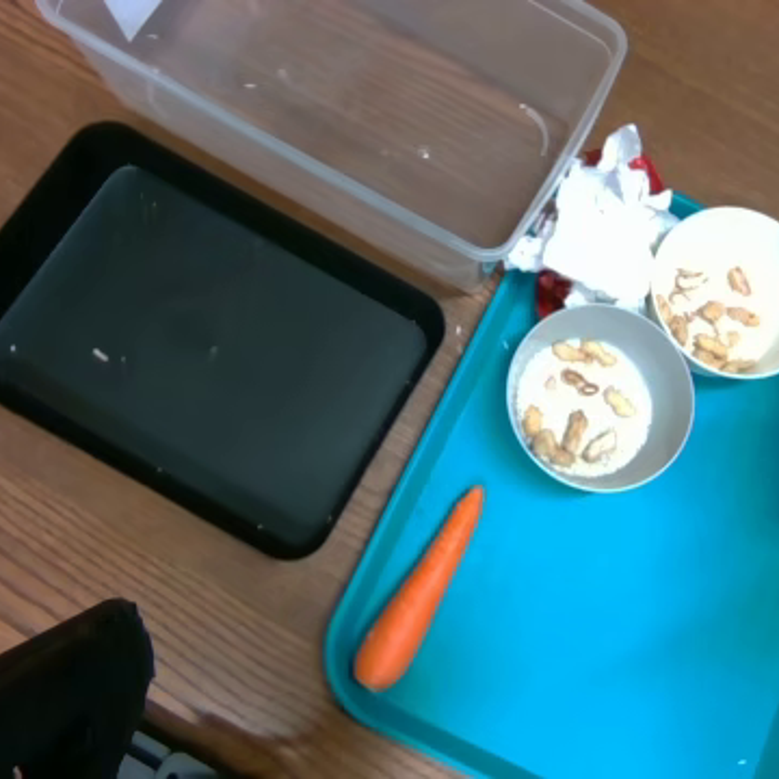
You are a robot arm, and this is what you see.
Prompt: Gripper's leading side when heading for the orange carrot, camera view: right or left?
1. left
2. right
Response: 1. left

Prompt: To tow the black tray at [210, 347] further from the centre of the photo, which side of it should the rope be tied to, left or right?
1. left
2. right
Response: 1. left

